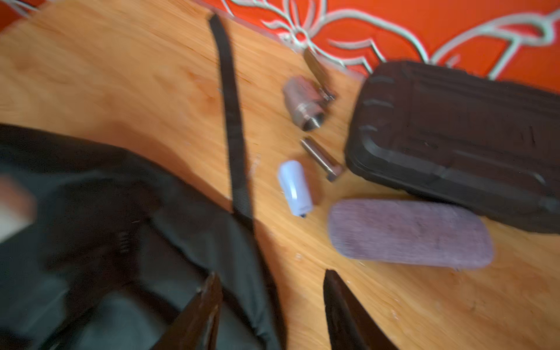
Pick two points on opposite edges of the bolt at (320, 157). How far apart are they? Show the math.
Physical size ≈ 6.5 cm
Edges: (302, 139), (339, 176)
Size in the image = √((339 − 302)² + (176 − 139)²) = 52 px
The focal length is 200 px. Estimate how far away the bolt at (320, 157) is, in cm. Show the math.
Depth = focal length × physical size ÷ size in the image = 200 × 6.5 ÷ 52 = 25.0 cm
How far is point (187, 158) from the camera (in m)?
0.266
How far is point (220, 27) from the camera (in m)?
0.355
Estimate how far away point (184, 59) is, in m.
0.331
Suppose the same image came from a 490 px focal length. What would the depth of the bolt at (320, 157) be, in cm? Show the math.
Depth = focal length × physical size ÷ size in the image = 490 × 6.5 ÷ 52 = 61.2 cm
